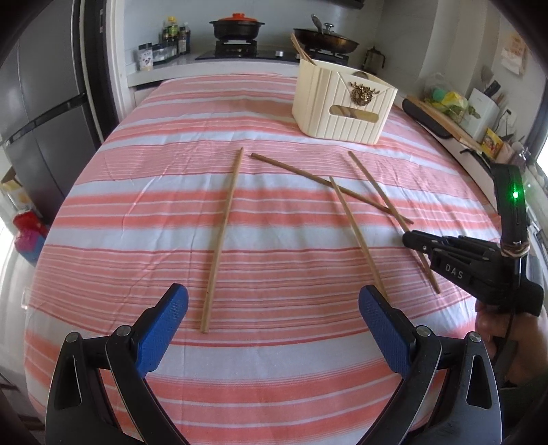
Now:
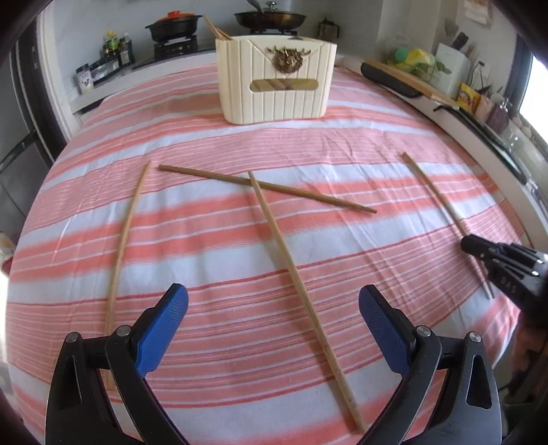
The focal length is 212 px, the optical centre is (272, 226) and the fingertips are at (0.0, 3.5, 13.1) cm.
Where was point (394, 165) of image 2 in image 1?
[425, 193]
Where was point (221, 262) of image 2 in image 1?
[316, 235]
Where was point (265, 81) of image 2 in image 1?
[338, 107]
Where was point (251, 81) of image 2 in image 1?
[331, 106]
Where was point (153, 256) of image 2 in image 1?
[258, 223]
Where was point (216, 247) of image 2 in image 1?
[311, 224]
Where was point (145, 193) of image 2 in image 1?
[242, 173]
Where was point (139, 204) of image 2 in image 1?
[238, 181]
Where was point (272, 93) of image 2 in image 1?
[344, 118]
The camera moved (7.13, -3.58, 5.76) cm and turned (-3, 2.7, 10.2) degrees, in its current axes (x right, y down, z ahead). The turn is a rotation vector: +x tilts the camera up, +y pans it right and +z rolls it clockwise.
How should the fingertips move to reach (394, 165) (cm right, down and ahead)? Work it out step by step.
In image 1: (425, 193)
Lens distortion: too large to triangulate
Depth by eye ≈ 24.1 cm
Right of the camera ≈ 16.2 cm
Down from the camera ≈ -8.1 cm
Offset = (right, down, depth) - fingertips = (16.2, -8.1, 24.1) - (0.0, 3.5, 13.1) = (16.2, -11.6, 11.0) cm
Is that point where the fingertips would close? no
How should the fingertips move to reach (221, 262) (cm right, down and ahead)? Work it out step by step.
In image 1: (316, 235)
Lens distortion: small
Without the rotation = (316, 235) rotated by (3, -2.7, -10.2) degrees = (306, 217)
Shift in x = 306 - 221 = 85 px
Pixels from centre = 306 - 272 = 34 px
Depth = (focal length * move right - pixels from centre * move ahead) / shift = (212 * 7.13 - 34 * 5.76) / 85 = (1511.56 - 195.84) / 85 = 1315.72 / 85 = 15.5 cm
Right of the camera = (x - centre x) * depth / focal length = (221 - 272) * 15.5 / 212 = -3.7 cm
Down from the camera = (y - centre y) * depth / focal length = (262 - 226) * 15.5 / 212 = 2.6 cm
Offset = (right, down, depth) - fingertips = (-3.7, 2.6, 15.5) - (0.0, 3.5, 13.1) = (-3.7, -0.9, 2.4) cm
Is that point where the fingertips would close? no
